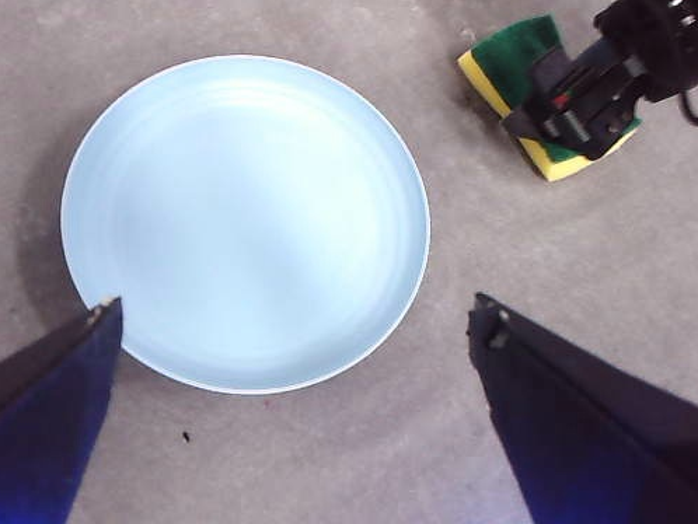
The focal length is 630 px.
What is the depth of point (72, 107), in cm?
39.2
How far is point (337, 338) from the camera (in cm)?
34.5
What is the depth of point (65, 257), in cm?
35.1
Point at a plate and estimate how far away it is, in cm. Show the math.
Location: (245, 222)
Edges: (60, 224), (429, 224)
Apparent size = 429 − 60 = 369 px
Physical size ≈ 20.1 cm
Distance = focal length × physical size ÷ apparent size = 630 × 20.1 ÷ 369 = 34.3 cm
